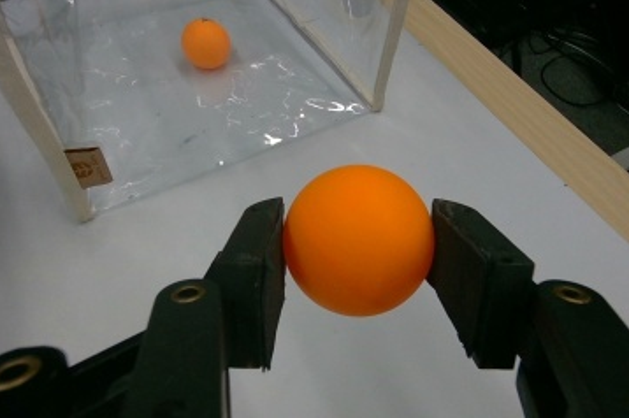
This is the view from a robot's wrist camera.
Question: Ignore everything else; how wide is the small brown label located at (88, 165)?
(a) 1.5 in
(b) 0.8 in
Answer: b

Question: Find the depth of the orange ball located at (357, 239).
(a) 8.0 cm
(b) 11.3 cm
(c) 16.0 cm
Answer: a

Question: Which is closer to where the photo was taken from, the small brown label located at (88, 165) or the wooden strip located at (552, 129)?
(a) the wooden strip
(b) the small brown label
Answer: b

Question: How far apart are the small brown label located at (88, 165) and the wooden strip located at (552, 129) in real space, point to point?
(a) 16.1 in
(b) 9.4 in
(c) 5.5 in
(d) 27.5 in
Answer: a

